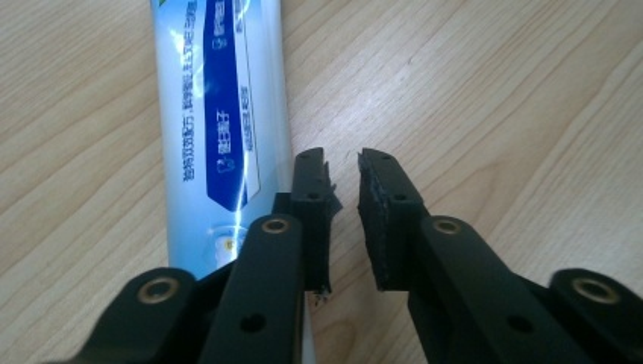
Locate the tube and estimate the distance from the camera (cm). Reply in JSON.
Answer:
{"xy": [220, 114], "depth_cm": 10.5}

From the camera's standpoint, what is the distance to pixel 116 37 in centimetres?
14.2

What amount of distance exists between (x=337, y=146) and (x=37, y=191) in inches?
4.56

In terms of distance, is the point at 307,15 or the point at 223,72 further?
the point at 307,15

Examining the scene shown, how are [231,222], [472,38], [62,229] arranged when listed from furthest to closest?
1. [472,38]
2. [62,229]
3. [231,222]

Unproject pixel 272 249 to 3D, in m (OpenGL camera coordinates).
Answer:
(-0.010, -0.014, -0.067)

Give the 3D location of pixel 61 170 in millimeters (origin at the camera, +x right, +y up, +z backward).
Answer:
(-101, 5, -126)

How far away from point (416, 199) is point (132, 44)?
137 millimetres

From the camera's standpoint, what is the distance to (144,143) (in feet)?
0.425

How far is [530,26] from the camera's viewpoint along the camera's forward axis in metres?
0.143

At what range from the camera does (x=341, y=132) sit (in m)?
0.130

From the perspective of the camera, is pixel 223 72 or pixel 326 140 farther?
pixel 326 140

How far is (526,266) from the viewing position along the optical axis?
117 mm

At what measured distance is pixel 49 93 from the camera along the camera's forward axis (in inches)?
5.32

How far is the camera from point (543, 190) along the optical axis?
12.4 cm

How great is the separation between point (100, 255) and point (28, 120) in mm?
66

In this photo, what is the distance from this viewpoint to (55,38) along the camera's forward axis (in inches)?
5.59

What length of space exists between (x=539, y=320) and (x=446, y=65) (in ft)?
0.375
